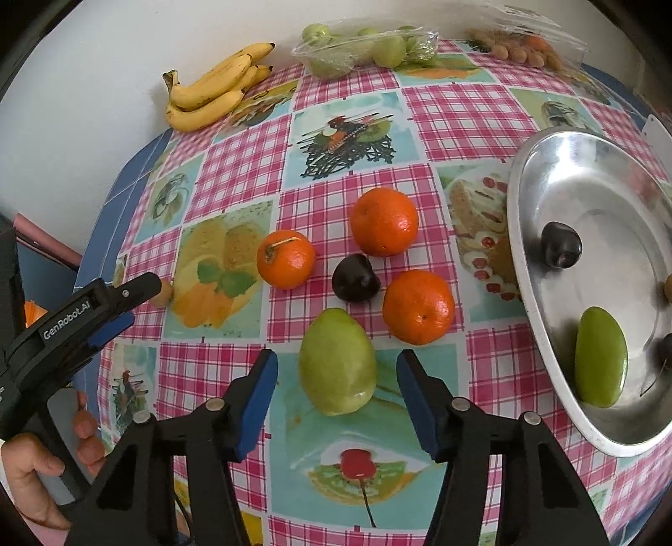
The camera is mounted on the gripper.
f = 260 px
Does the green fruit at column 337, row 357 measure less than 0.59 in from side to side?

no

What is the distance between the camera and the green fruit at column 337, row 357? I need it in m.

0.113 m

